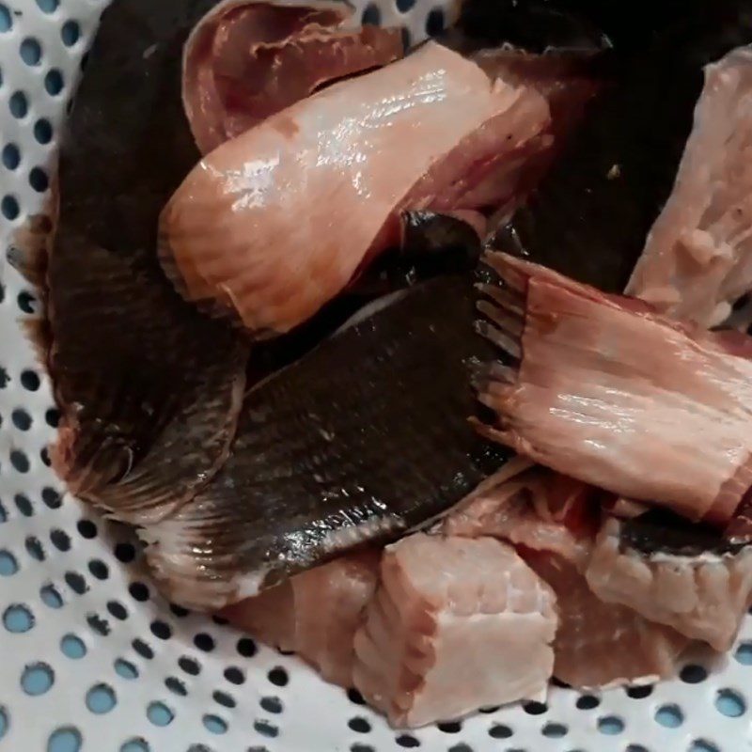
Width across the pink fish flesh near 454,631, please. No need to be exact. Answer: approximately 2 inches
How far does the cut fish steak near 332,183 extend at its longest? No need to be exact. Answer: approximately 4 inches
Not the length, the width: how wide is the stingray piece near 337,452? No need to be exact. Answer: approximately 2 inches
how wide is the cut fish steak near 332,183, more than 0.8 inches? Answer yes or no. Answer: yes
